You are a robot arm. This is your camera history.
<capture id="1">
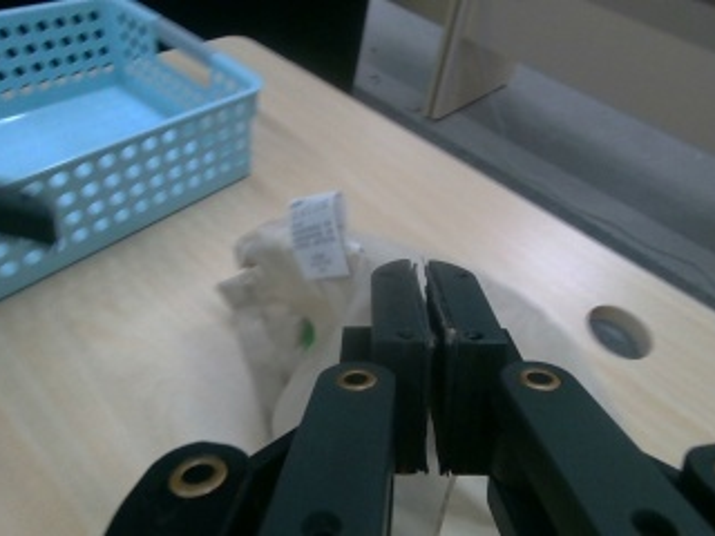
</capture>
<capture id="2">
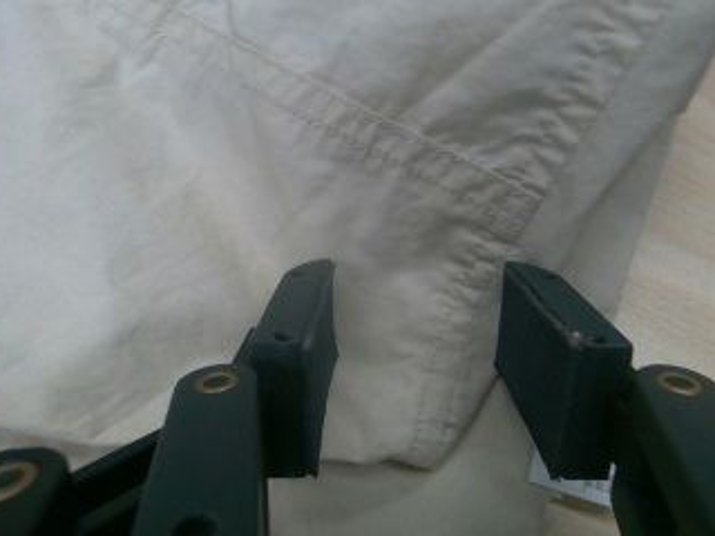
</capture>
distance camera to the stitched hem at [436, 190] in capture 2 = 0.3ft
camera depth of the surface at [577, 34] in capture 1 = 4.6ft
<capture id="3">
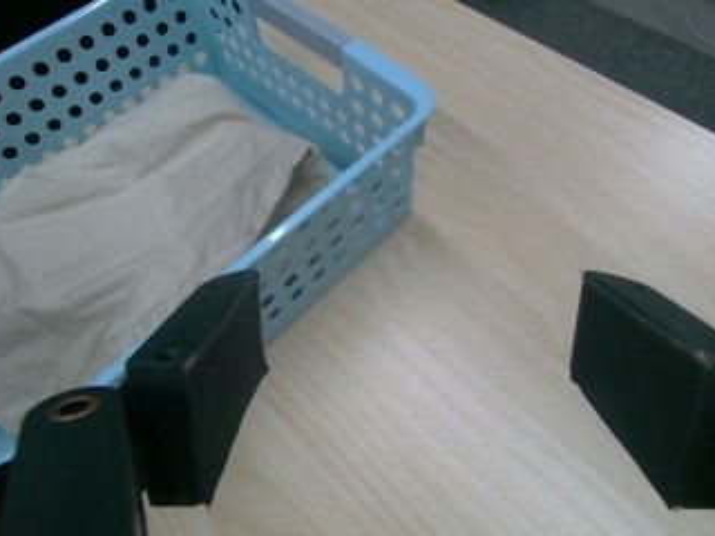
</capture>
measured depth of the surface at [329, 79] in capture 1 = 5.2ft
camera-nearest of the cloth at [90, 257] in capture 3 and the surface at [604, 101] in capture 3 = The cloth at [90, 257] in capture 3
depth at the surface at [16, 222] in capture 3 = 0.9ft
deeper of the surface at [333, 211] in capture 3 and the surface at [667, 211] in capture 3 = The surface at [667, 211] in capture 3
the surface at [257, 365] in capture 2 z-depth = 0.2ft
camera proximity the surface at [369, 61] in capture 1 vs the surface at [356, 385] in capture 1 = The surface at [356, 385] in capture 1
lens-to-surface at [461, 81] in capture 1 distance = 6.1ft
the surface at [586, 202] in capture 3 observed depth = 0.9ft
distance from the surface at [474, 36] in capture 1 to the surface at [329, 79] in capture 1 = 1.7ft
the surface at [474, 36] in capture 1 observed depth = 5.4ft
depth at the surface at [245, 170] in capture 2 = 0.4ft
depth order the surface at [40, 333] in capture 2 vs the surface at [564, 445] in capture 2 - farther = The surface at [40, 333] in capture 2
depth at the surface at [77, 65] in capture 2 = 0.4ft
